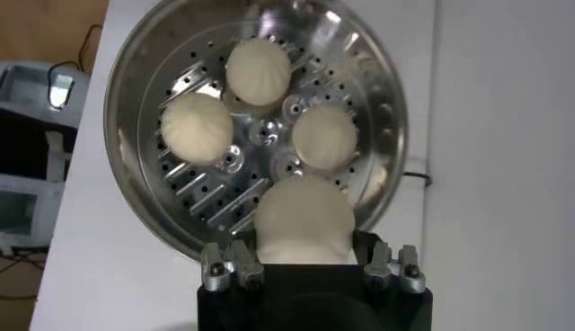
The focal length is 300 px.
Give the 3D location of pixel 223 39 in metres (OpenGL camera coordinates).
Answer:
(-0.083, 0.157, -0.360)

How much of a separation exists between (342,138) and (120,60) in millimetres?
232

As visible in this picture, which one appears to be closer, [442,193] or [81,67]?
[442,193]

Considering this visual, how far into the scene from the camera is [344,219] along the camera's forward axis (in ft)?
0.71

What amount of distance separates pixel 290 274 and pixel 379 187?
0.18 metres

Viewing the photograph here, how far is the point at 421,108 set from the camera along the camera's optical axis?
22.27 inches

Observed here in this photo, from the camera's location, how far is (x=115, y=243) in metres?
0.44

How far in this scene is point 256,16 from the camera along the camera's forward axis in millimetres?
355

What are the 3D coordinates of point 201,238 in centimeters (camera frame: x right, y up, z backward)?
(-10.0, -8.0, -32.8)

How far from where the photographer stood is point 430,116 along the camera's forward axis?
0.56 m

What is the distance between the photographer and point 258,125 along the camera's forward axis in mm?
357

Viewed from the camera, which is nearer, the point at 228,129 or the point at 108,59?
the point at 228,129

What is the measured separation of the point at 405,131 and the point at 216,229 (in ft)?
0.77

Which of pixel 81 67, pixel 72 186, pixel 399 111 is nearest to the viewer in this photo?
pixel 399 111

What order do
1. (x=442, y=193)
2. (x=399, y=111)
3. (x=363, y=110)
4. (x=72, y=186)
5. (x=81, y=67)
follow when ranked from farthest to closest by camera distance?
1. (x=81, y=67)
2. (x=442, y=193)
3. (x=72, y=186)
4. (x=363, y=110)
5. (x=399, y=111)

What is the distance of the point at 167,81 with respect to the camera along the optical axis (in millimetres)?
344

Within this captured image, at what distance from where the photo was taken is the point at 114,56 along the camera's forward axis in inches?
18.88

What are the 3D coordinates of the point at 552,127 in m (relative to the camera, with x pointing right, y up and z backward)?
(0.340, 0.051, -0.379)

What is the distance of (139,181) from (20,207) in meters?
0.84

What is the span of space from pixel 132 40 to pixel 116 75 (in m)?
0.04

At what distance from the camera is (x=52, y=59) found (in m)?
1.12

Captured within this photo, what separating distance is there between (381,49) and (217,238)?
0.900 ft

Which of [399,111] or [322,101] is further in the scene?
[322,101]
